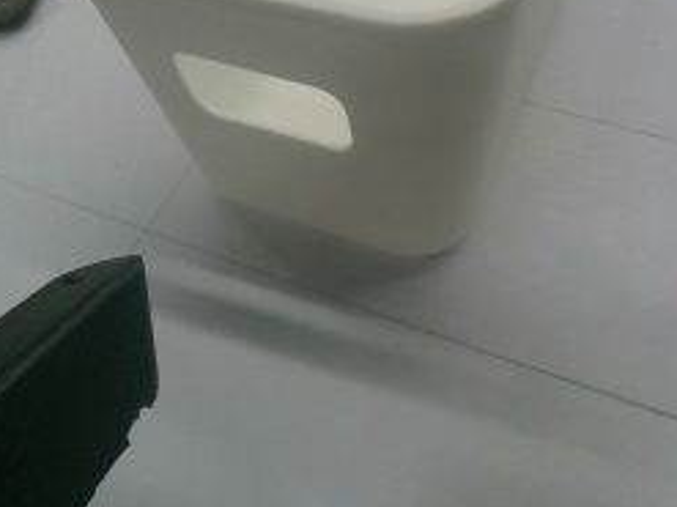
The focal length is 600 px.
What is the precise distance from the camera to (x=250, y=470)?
15.9cm

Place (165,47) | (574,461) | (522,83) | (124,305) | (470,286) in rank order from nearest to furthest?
(124,305) → (165,47) → (574,461) → (470,286) → (522,83)

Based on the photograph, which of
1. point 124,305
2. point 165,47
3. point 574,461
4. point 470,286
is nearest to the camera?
point 124,305

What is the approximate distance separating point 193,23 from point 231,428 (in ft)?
0.34

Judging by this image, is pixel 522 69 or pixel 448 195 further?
pixel 522 69

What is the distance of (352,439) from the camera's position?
159 mm

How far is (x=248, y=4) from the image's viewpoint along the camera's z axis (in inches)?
4.06

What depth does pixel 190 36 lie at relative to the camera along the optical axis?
121 mm

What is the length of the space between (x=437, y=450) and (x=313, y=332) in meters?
0.05

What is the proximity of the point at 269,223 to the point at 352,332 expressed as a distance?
0.05 meters

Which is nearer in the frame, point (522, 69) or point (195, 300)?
point (195, 300)

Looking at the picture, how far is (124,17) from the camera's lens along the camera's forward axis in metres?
0.13

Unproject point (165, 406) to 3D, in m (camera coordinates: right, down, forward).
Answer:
(-0.047, 0.043, 0.170)

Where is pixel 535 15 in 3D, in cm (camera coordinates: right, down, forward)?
(7.8, -9.4, 22.7)

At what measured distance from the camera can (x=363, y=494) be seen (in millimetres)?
153

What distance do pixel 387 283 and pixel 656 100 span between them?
0.12 meters

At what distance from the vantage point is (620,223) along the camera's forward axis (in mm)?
181

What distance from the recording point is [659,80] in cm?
20.6

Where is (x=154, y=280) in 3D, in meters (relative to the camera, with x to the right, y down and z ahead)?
(-0.056, 0.008, 0.190)

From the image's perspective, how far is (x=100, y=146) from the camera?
0.718 feet

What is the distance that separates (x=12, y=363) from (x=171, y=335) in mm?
116

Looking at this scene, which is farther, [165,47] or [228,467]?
[228,467]

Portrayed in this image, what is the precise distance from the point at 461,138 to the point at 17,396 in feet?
0.30
